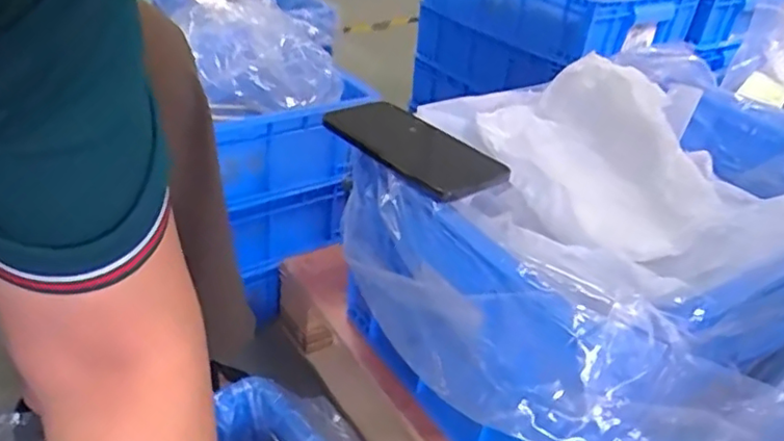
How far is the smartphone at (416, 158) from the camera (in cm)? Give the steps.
Edge pixels: (335, 110), (482, 190)
Actual span across the line of sight ≈ 13.8 cm
Apparent span = √((482 - 335)² + (190 - 110)²) = 167 px
Focal length ≈ 640 px
Depth = focal length · actual span / apparent span = 640 · 13.8 / 167 = 52.9 cm
